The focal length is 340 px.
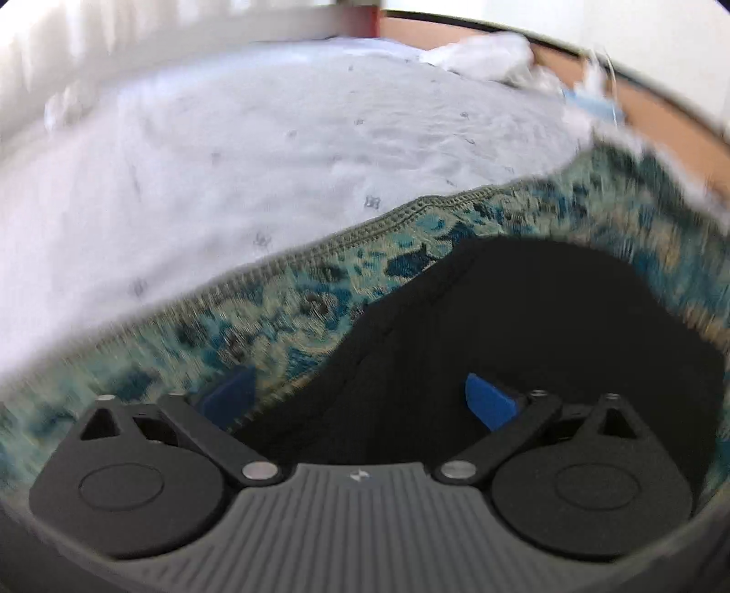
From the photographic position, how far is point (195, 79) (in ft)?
1.941

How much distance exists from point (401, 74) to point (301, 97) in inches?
8.36

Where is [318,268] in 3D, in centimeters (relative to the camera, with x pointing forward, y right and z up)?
(19.0, -2.5, 1.3)

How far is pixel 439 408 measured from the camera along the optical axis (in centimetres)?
13.4

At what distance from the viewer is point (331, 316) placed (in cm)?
16.7

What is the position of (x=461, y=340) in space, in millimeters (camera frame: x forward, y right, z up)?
(155, 46, -23)

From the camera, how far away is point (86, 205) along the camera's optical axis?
0.804ft

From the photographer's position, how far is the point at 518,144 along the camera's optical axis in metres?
0.317

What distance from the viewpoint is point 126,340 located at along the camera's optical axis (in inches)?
5.86

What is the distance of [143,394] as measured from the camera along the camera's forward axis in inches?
5.15

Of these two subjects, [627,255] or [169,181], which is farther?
[169,181]

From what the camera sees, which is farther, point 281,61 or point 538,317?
point 281,61

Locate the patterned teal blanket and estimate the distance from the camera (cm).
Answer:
(283, 315), 16.7 cm

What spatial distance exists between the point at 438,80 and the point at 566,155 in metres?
0.285

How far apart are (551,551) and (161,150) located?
43.2cm

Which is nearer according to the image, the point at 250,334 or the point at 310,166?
the point at 250,334

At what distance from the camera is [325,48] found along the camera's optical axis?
0.777 meters

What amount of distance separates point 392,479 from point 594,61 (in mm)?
876
